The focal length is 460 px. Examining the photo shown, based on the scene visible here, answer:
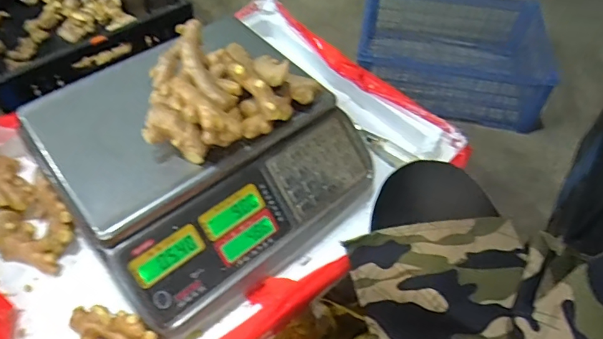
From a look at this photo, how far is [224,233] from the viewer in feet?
1.67

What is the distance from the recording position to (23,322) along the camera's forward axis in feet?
1.65

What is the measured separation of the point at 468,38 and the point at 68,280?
1072 millimetres

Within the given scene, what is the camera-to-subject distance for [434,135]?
2.098 ft

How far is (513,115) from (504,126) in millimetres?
29

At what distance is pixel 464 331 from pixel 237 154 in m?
0.28

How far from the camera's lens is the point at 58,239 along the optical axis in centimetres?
52.9

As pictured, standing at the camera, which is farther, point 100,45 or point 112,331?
point 100,45

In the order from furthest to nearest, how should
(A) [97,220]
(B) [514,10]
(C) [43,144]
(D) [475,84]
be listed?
1. (B) [514,10]
2. (D) [475,84]
3. (C) [43,144]
4. (A) [97,220]

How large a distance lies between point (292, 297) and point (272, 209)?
10.2 centimetres

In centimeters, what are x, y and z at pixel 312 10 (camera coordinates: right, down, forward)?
(3.2, -45.2, 129.2)

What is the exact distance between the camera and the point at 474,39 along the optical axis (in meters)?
1.19

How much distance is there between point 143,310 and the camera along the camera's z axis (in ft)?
1.51

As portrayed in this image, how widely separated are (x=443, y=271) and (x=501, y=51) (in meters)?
0.93

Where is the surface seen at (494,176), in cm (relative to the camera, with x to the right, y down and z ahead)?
(37.5, 1.2, 91.0)

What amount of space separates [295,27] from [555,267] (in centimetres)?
52.2

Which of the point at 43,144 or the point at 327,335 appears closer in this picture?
the point at 43,144

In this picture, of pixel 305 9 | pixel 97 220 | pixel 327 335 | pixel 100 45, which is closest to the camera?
pixel 97 220

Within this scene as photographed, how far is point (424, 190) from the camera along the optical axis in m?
0.67

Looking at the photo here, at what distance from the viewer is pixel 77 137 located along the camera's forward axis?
1.701 ft

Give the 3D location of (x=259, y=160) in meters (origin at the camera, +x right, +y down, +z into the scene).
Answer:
(-0.048, -0.011, 0.533)

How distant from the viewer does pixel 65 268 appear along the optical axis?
1.770 ft

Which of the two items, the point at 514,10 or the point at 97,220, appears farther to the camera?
the point at 514,10
